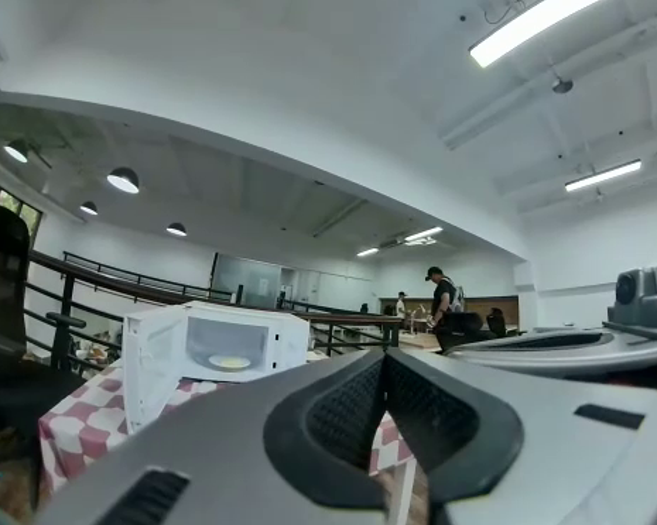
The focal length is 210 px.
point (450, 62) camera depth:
1.5m
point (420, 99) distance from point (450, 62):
0.6m
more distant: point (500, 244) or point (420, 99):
Point (500, 244)
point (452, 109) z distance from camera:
2.0m
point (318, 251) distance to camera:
6.5m
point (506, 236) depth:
2.9m
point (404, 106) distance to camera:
2.2m
